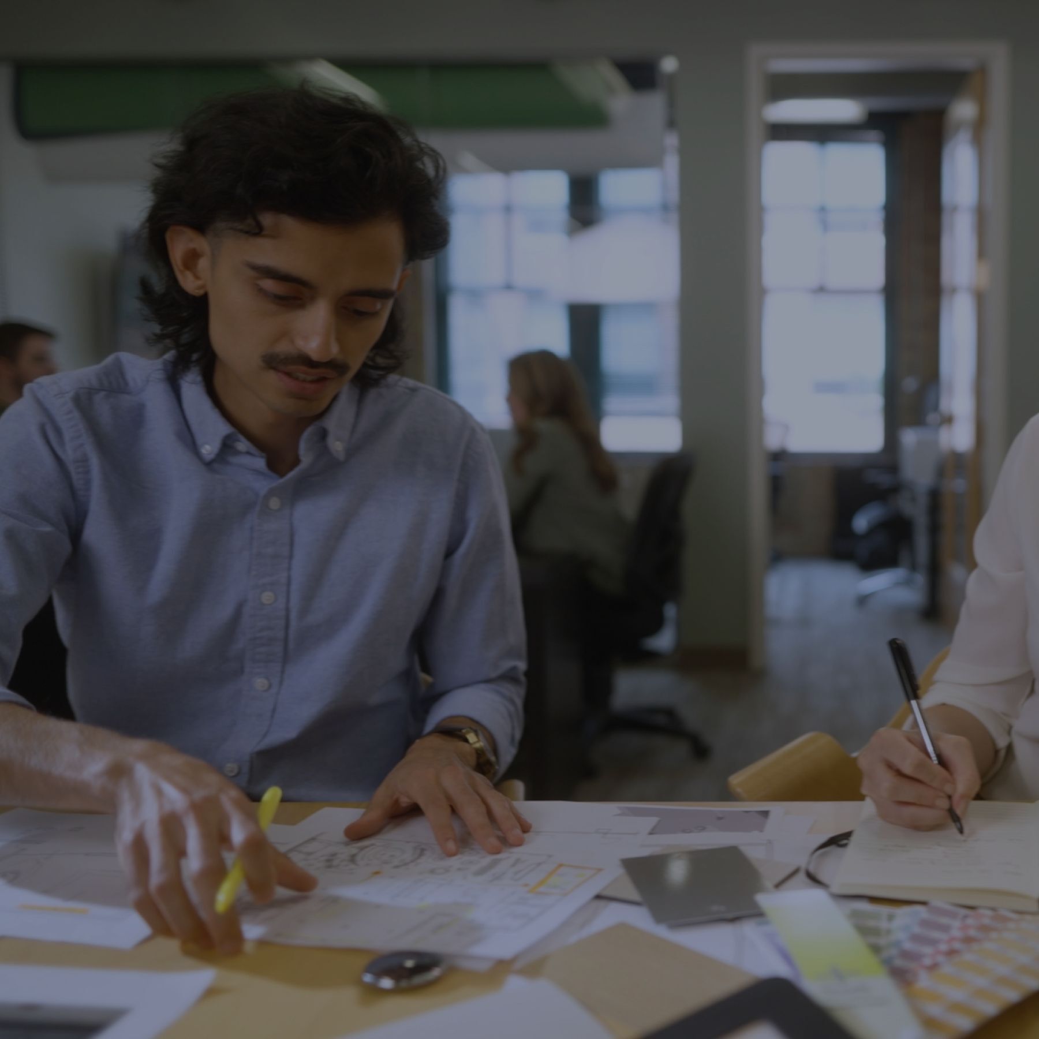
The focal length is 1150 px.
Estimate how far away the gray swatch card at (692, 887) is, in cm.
87.4
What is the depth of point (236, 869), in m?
0.794
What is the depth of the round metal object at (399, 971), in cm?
75.1
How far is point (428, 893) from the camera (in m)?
0.884
